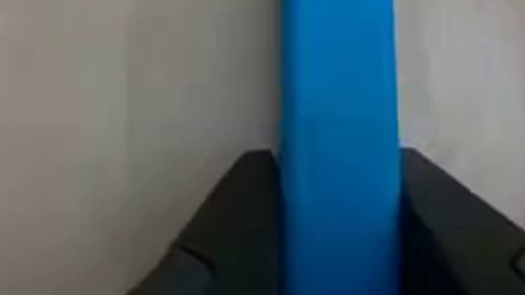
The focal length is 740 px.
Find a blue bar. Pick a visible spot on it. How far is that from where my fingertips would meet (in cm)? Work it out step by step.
Where the fingertips would meet: at (332, 184), depth ~ 10.9 cm
Blue bar: at (339, 82), depth ~ 9.1 cm
Forward = object depth - fingertip depth = 9.1 - 10.9 = -1.8 cm
Right of the fingertips ~ -0.1 cm
Down from the fingertips ~ -1.6 cm
Straight-line distance = sqrt(forward**2 + right**2 + down**2) = sqrt((-1.8)**2 + (-0.1)**2 + (-1.6)**2) = 2.4 cm
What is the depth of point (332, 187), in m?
0.088
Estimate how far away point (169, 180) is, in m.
0.107
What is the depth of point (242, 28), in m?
0.113
